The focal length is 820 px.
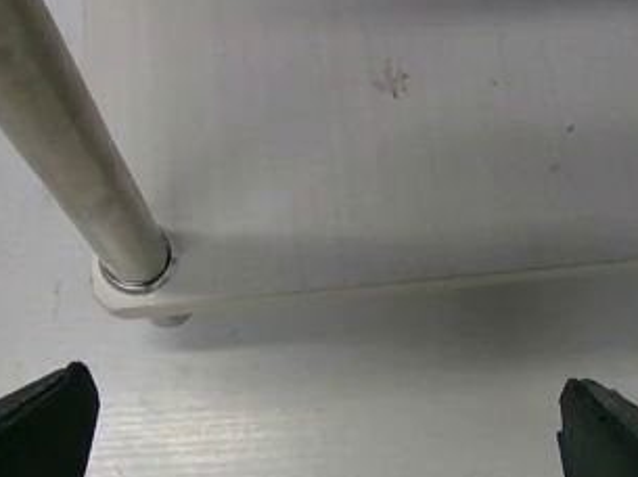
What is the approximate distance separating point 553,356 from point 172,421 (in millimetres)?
180

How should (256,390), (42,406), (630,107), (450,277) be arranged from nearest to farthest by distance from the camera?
(42,406), (450,277), (630,107), (256,390)

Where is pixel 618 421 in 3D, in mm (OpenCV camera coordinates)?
(44, 27, 116)

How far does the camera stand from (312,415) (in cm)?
37.1

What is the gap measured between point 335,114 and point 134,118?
0.083 meters

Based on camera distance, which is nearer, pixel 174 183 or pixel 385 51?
pixel 174 183

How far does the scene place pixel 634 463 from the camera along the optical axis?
107 millimetres

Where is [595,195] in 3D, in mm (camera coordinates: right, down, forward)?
(116, -18, 339)

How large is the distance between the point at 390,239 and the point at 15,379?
185 millimetres

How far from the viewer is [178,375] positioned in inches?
14.85

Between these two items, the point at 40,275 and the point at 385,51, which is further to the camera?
the point at 40,275

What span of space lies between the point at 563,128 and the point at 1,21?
248 mm

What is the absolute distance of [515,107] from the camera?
0.351m

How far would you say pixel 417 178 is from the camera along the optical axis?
1.116ft

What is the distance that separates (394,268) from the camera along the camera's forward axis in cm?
32.8

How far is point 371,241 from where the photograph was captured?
0.331 metres

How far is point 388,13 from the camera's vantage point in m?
0.366

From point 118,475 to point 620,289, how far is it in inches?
9.90

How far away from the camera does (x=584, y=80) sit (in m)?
0.357

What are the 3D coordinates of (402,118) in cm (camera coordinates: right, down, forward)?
(3.6, -5.0, 34.9)

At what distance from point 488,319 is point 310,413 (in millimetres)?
96

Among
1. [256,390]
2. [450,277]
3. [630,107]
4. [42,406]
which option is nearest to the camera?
[42,406]

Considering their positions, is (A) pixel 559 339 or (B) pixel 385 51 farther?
(A) pixel 559 339
